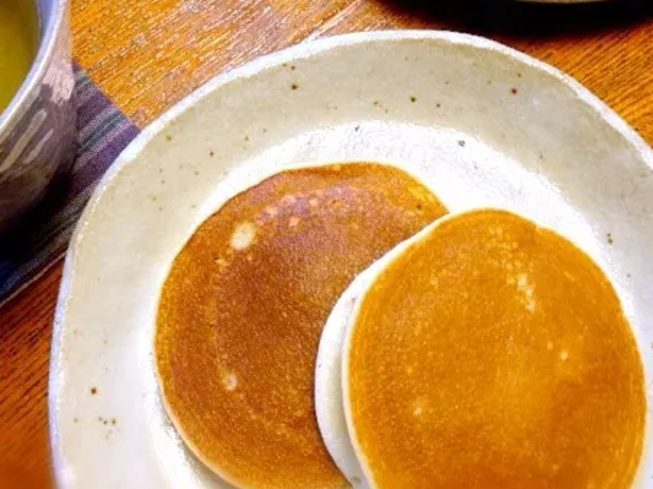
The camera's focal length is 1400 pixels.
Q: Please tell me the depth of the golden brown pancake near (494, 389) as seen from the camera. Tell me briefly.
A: Estimated at 36.0 centimetres.
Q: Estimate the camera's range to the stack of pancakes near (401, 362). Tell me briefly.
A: Close to 36.2 centimetres.
